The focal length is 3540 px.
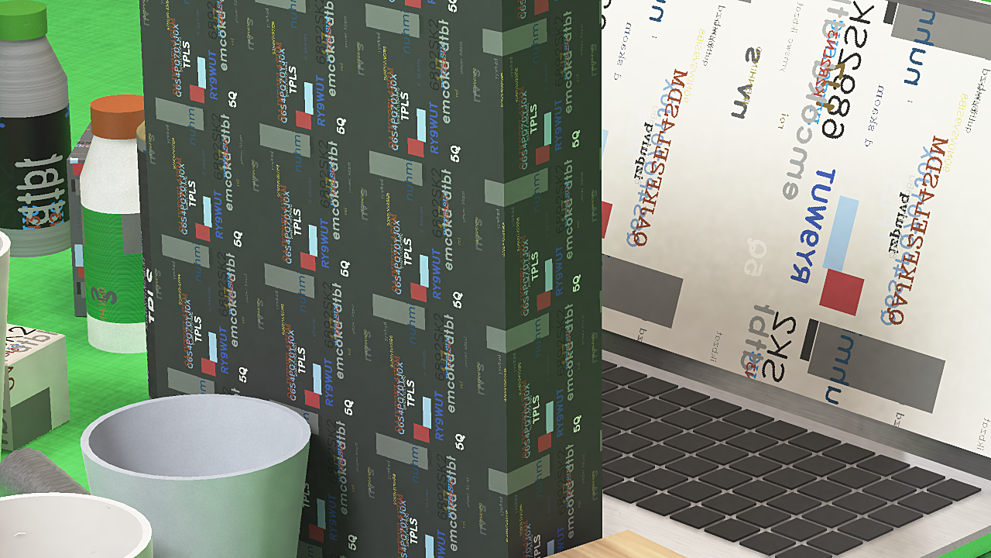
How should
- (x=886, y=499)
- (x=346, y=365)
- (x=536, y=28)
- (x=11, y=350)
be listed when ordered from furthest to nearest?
(x=11, y=350)
(x=886, y=499)
(x=346, y=365)
(x=536, y=28)

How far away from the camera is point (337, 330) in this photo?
1322 millimetres

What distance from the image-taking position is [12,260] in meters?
1.796

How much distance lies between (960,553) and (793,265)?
189 millimetres

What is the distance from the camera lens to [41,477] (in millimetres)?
1456

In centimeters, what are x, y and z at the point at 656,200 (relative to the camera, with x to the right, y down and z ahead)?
(7.4, -3.6, 161.5)

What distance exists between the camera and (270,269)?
1337mm

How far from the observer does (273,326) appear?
1344 millimetres

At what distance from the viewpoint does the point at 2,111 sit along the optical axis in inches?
69.85

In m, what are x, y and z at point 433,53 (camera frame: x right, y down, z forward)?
(-0.022, -0.080, 1.252)

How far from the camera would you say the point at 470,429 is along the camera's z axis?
1.290 m

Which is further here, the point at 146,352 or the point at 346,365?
the point at 146,352

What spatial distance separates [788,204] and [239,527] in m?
0.373

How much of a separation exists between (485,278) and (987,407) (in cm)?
30.6

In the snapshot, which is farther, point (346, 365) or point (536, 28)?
point (346, 365)

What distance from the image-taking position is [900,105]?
5.010 ft

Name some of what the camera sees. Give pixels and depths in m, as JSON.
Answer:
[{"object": "laptop", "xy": [797, 277], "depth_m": 1.556}]

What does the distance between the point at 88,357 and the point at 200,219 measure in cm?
32.2
